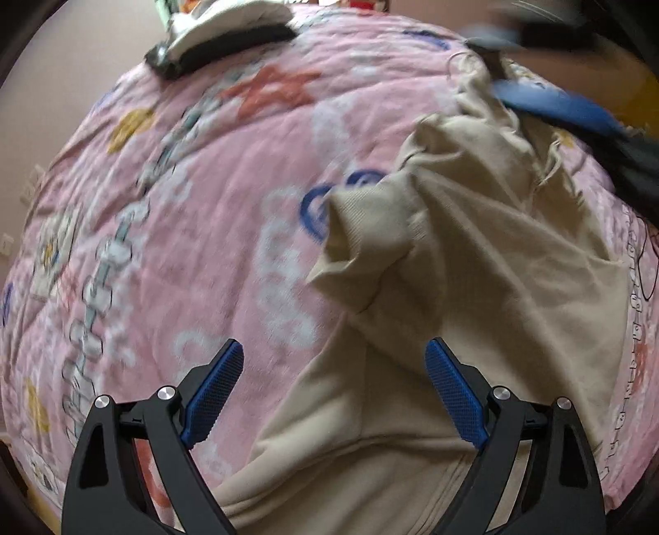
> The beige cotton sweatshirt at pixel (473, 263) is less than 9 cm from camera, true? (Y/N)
N.
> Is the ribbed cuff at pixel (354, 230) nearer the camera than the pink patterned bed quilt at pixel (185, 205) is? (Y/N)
Y.
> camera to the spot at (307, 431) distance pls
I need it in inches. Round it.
It's about 7 in away.
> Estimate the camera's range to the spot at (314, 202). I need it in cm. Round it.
Somewhere near 26 cm.
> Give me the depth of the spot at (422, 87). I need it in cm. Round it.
Approximately 32 cm.
